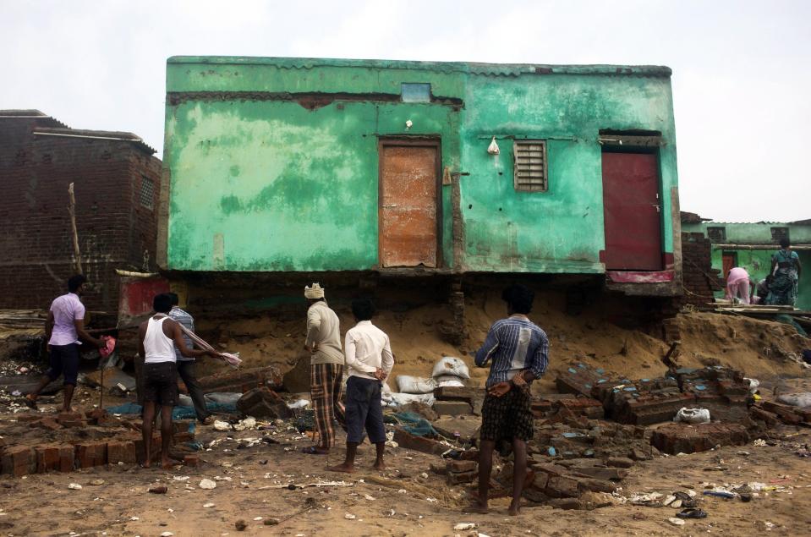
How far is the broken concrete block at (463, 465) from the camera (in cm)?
616.0
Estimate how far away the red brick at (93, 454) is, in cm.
599.2
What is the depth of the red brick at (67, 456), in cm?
584.4
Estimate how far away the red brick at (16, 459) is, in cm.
559.4
